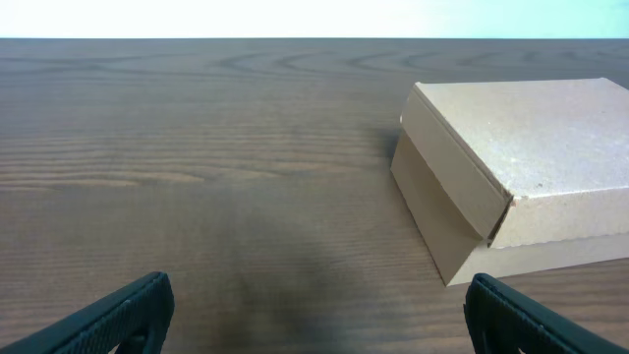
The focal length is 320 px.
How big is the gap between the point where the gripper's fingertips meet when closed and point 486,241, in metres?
0.147

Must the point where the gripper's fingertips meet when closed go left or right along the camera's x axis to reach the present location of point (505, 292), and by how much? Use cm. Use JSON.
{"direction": "right", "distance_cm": 4.8}

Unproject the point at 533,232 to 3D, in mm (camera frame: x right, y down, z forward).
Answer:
(129, 33, 188)

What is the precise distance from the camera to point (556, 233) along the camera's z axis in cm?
19.3

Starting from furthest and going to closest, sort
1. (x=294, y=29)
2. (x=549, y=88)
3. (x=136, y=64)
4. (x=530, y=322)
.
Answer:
(x=294, y=29) > (x=136, y=64) > (x=549, y=88) > (x=530, y=322)

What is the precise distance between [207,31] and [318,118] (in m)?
0.302

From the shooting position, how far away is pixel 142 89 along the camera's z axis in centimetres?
42.0

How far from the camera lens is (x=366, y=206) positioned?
0.298 metres

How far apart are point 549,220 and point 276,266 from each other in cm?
18.5

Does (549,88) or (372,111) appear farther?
(372,111)

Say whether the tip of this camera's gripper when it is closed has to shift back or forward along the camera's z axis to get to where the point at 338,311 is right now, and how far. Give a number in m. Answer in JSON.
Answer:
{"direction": "forward", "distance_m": 0.132}

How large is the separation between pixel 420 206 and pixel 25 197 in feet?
1.152

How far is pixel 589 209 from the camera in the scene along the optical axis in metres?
0.184

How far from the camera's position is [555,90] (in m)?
0.267

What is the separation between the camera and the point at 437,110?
0.233 metres

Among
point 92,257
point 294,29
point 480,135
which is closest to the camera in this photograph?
point 480,135

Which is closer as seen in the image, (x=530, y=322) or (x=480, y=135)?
(x=530, y=322)

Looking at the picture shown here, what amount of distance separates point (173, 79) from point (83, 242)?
267mm

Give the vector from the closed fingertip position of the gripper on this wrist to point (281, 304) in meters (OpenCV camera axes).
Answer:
(-0.024, 0.057, 0.133)

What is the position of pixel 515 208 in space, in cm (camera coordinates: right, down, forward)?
(10.8, 1.7, 17.2)

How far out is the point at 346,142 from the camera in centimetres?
36.6

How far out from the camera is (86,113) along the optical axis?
37.6 centimetres

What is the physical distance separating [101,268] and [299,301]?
152mm

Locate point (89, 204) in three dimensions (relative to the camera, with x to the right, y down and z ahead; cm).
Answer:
(-20.2, 2.3, 28.1)

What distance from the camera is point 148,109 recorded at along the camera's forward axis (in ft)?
1.277

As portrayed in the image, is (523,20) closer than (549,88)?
No

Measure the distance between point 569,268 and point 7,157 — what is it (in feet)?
1.745
